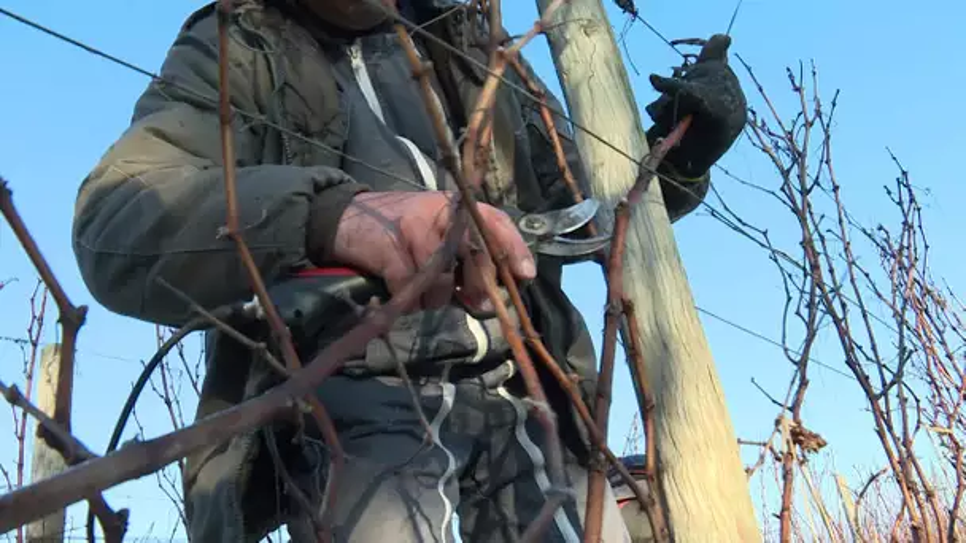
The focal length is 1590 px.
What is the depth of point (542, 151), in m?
1.686
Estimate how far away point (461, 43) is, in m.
1.534
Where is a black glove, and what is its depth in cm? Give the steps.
Location: (706, 124)
Edge pixels: (672, 218), (718, 34)
Size in pixels = sqrt((718 - 672)^2 + (218 - 34)^2) = 190 px
Physical size ≈ 18.5 cm
Distance = focal length * physical size / size in pixels = 1590 * 18.5 / 190 = 154.8 cm
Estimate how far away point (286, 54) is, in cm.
141.9
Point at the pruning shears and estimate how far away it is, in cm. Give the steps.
Location: (358, 288)
Edge pixels: (278, 310), (609, 237)
Size in pixels = sqrt((609 - 278)^2 + (310 - 237)^2) = 339 px
Physical size ≈ 23.9 cm
Distance = focal length * physical size / size in pixels = 1590 * 23.9 / 339 = 112.1 cm
